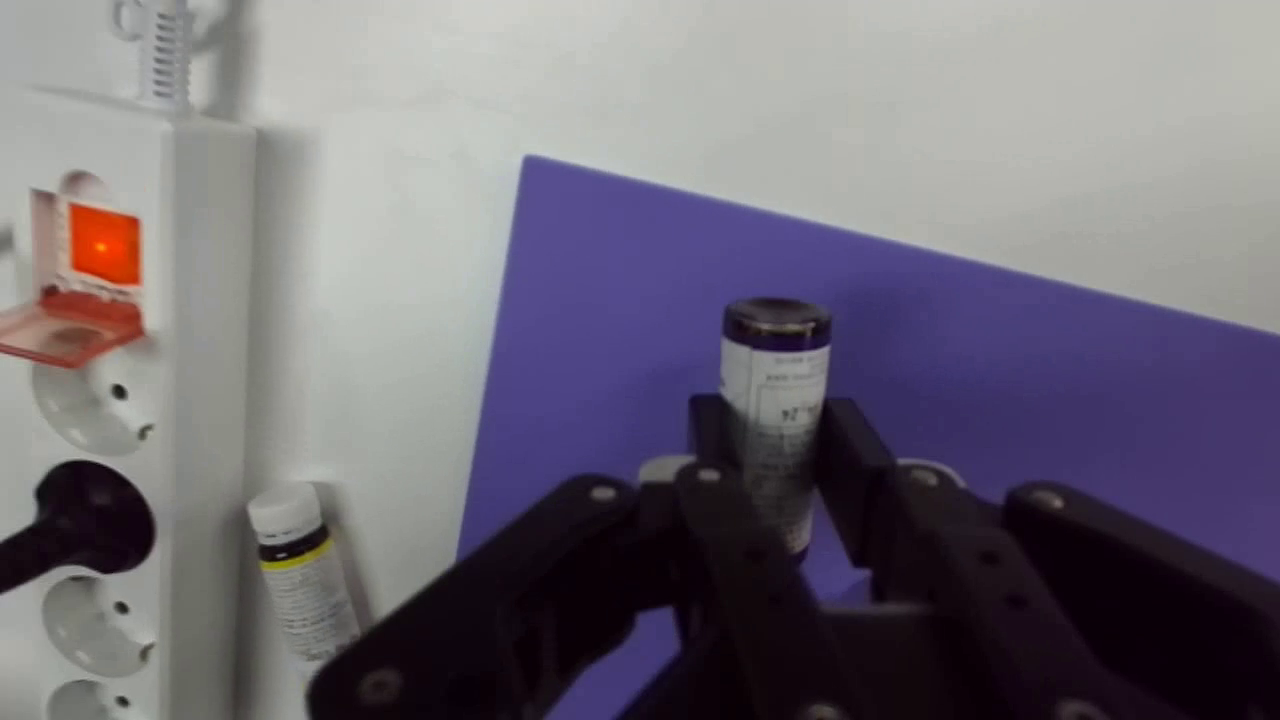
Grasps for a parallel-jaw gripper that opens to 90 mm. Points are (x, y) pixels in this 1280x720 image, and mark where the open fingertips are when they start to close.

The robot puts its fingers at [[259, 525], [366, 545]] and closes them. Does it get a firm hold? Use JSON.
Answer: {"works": true}

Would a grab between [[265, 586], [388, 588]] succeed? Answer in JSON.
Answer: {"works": true}

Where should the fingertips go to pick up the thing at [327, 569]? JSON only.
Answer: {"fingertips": [[271, 468], [358, 642]]}

